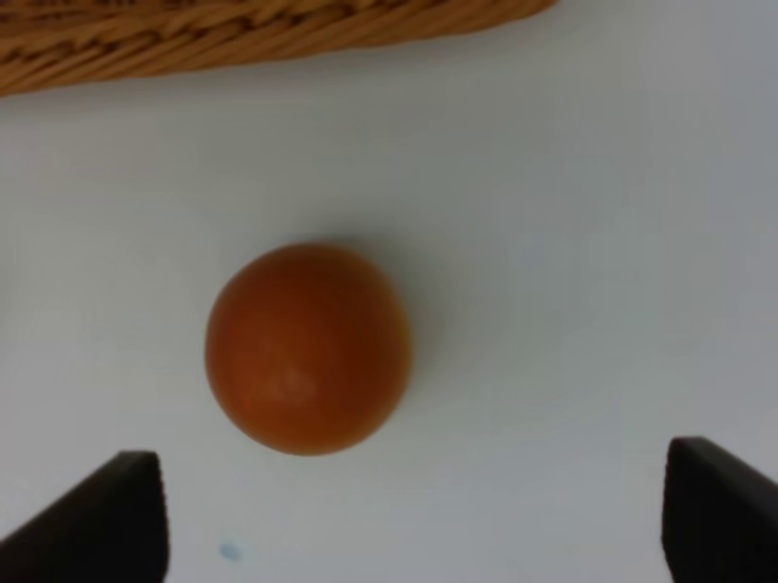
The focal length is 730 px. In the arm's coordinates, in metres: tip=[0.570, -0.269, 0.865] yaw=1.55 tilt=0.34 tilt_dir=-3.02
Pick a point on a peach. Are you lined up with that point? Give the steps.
Peach: pixel (306, 347)
Going straight down, the gripper lands at: (418, 360)
Error right in the image ≈ -0.031 m
Error up in the image ≈ 0.010 m
Image right, in the arm's axes = (cos(yaw), sin(yaw)) = (cos(1.55), sin(1.55)) = (0.021, 1.000)
Image up, in the arm's axes = (-sin(yaw), cos(yaw)) = (-1.000, 0.021)
Move = error right × image right + error up × image up = -0.031 × (0.021, 1.000) + 0.010 × (-1.000, 0.021) = (-0.011, -0.031) m
Target = tip + move = (0.570, -0.269) + (-0.011, -0.031) = (0.559, -0.300) m
Distance to move = √((-0.011)² + (-0.031)²) = 0.033 m
Lined up (within 0.02 m)? 0.033 ≥ 0.02, so no
